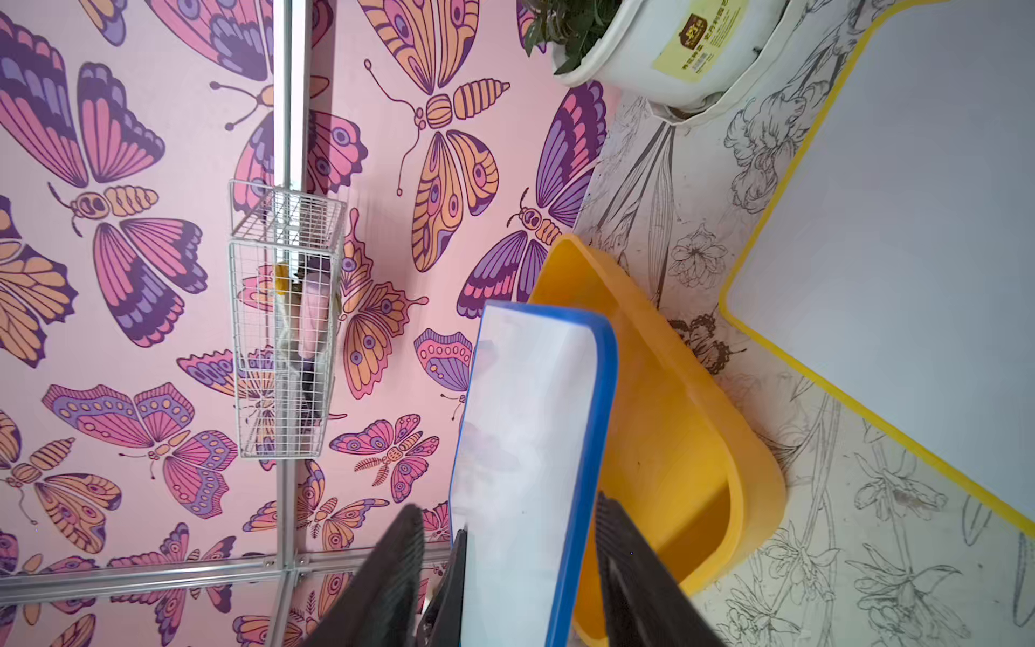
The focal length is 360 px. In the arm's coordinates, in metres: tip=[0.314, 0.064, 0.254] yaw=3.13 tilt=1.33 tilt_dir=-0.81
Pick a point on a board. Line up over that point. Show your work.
Board: at (521, 459)
Going straight down, the gripper lands at: (1002, 493)
Error right in the image ≈ -0.071 m
Error up in the image ≈ 0.012 m
Image right, in the arm's axes = (cos(yaw), sin(yaw)) = (cos(3.13), sin(3.13)) = (-1.000, 0.012)
Image up, in the arm's axes = (-sin(yaw), cos(yaw)) = (-0.012, -1.000)
Move = error right × image right + error up × image up = -0.071 × (-1.000, 0.012) + 0.012 × (-0.012, -1.000) = (0.071, -0.013) m
New position = tip + move = (0.314, 0.064) + (0.071, -0.013) = (0.385, 0.051) m
Distance to move = √(0.071² + (-0.013)²) = 0.072 m
Lined up to begin with (within 0.02 m)? 0.072 ≥ 0.02, so no
